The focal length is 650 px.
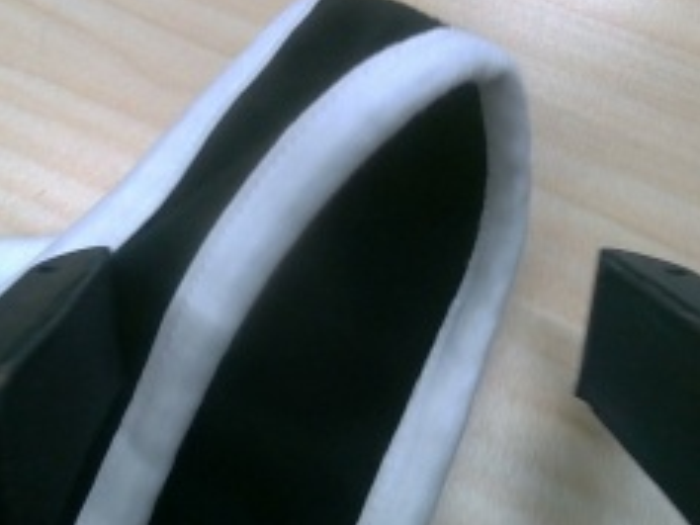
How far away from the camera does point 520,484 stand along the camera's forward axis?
4.32 inches

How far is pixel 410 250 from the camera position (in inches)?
4.41

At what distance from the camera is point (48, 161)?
0.15m

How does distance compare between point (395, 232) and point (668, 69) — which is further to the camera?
point (668, 69)

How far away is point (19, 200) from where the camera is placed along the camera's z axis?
142 millimetres

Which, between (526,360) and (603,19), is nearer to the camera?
(526,360)

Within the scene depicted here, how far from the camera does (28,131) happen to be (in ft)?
0.49

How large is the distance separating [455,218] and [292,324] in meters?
0.03

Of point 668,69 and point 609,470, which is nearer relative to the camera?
point 609,470

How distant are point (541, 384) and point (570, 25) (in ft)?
0.31

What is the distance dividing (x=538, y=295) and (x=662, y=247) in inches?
1.79

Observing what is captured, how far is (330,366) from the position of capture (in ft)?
0.33

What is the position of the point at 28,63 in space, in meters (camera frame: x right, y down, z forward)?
(-0.081, -0.050, 0.154)

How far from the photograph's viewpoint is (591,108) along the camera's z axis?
0.14 meters

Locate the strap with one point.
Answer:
(327, 209)

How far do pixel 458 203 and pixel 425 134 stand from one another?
1.4 centimetres

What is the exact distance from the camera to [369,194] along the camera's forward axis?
4.60 inches

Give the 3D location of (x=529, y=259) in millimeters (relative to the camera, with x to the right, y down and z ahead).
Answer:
(31, -1, 115)
